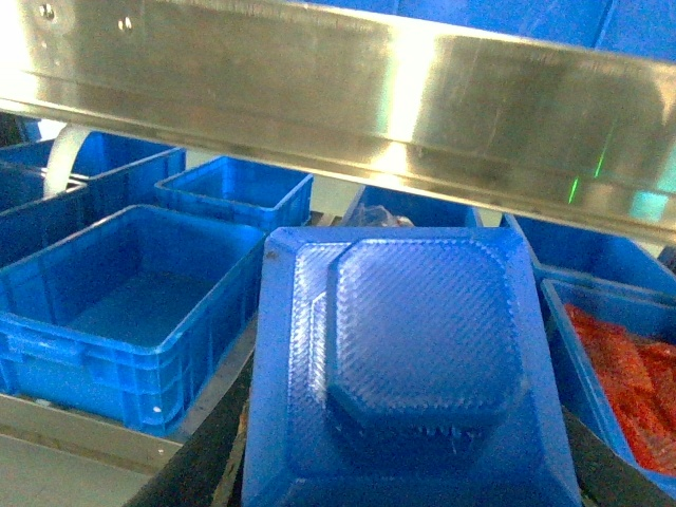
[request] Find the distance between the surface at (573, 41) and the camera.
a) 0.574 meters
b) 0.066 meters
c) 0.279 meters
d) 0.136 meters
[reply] c)
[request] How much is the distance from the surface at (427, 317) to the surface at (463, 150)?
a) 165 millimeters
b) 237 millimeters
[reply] b)
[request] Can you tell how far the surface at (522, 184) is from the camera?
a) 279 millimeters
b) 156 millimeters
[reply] a)
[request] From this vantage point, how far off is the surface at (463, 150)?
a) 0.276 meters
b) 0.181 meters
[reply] a)
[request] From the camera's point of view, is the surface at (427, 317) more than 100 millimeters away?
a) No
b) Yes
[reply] a)
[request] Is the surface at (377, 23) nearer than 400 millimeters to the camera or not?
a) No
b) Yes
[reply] b)
